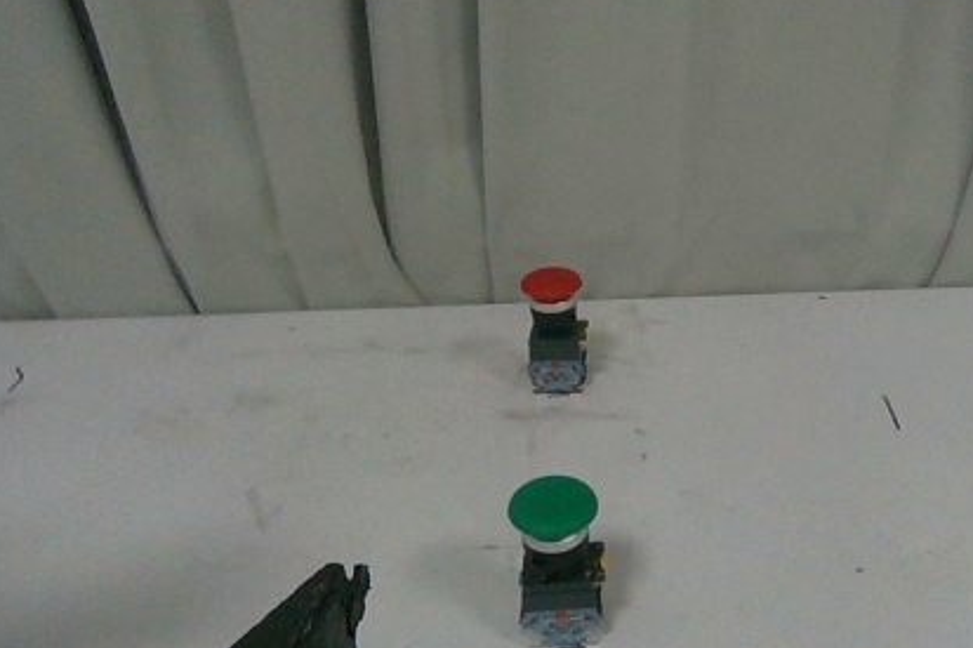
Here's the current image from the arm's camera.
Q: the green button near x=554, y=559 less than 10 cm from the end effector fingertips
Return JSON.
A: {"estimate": false}
